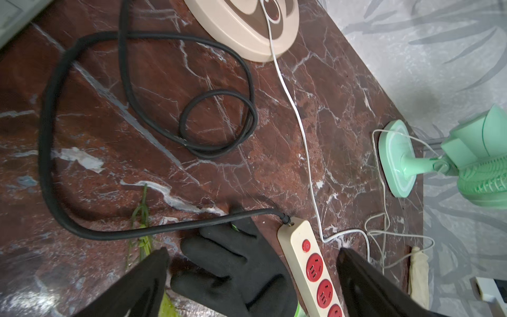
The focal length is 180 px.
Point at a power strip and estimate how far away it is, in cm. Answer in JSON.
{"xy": [296, 238], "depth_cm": 25.2}
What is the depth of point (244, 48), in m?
0.253
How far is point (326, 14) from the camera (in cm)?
41.5
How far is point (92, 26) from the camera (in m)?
0.174
